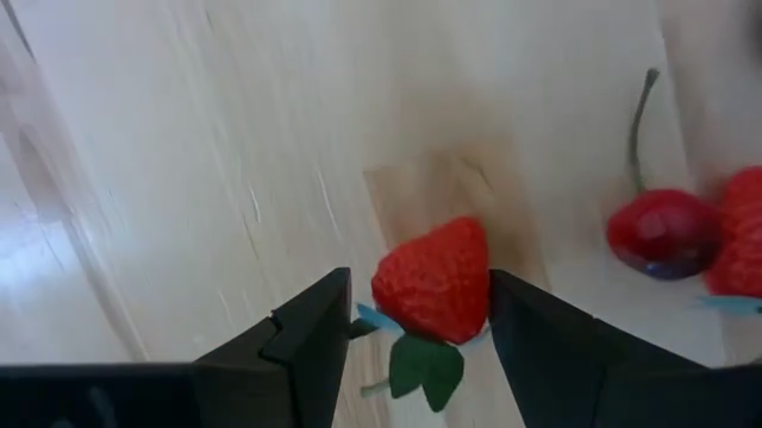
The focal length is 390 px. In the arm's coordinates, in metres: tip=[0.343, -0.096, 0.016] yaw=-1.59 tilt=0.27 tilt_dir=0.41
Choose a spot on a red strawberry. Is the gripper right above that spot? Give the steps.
Red strawberry: pixel (430, 284)
Going straight down, the gripper lands at: (420, 284)
Offset right in the image ~ 0.003 m
Offset up in the image ~ 0.003 m
Image right, in the arm's axes = (cos(yaw), sin(yaw)) = (cos(-1.59), sin(-1.59)) = (-0.019, -1.000)
Image up, in the arm's axes = (-sin(yaw), cos(yaw)) = (1.000, -0.019)
Move = offset right * image right + offset up * image up = 0.003 * (-0.019, -1.000) + 0.003 * (1.000, -0.019) = (0.003, -0.003) m
Goal = tip + move = (0.343, -0.096) + (0.003, -0.003) = (0.346, -0.099) m
Length of the move = sqrt(0.003**2 + (-0.003)**2) = 0.004 m
Lined up (within 0.02 m)? 0.004 < 0.02, so yes
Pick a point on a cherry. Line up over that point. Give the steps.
Cherry: pixel (662, 231)
Going straight down, the gripper lands at: (420, 284)
Offset right in the image ~ 0.062 m
Offset up in the image ~ 0.016 m
Image right, in the arm's axes = (cos(yaw), sin(yaw)) = (cos(-1.59), sin(-1.59)) = (-0.019, -1.000)
Image up, in the arm's axes = (-sin(yaw), cos(yaw)) = (1.000, -0.019)
Move = offset right * image right + offset up * image up = 0.062 * (-0.019, -1.000) + 0.016 * (1.000, -0.019) = (0.015, -0.062) m
Goal = tip + move = (0.343, -0.096) + (0.015, -0.062) = (0.358, -0.158) m
Length of the move = sqrt(0.015**2 + (-0.062)**2) = 0.064 m
Lined up before moving (within 0.02 m)? 0.064 >= 0.02, so no
